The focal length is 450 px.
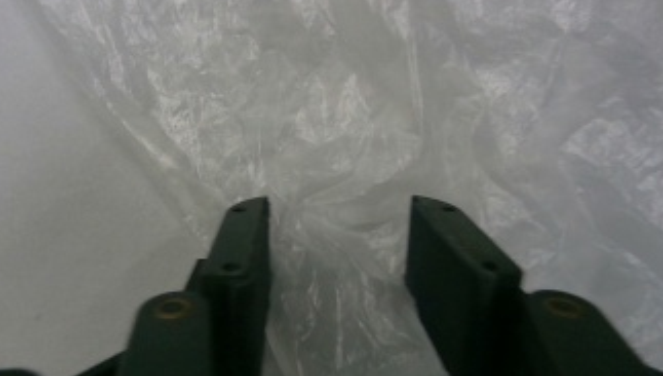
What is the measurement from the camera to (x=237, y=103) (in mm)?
122

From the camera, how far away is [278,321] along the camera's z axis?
0.094 m

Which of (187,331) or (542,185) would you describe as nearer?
(187,331)

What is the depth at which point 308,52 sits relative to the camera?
128 mm

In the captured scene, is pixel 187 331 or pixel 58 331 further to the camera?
pixel 58 331

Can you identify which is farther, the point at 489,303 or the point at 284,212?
the point at 284,212

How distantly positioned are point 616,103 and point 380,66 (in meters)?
0.067

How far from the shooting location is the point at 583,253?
0.387 feet

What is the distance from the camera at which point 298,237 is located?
0.106m

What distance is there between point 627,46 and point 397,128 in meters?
0.073

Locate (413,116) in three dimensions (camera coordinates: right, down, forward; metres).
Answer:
(0.022, -0.020, 0.125)

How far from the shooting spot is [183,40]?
126 millimetres

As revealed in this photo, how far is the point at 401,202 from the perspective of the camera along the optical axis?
0.108 metres

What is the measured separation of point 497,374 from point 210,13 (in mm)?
117

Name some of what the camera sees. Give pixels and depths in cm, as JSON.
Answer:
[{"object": "bag", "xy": [362, 111], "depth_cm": 12.4}]

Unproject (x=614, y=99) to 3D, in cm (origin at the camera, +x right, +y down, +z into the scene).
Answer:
(7.9, -2.5, 13.1)

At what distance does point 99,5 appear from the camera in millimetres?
127

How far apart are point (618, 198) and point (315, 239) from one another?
8.3 centimetres
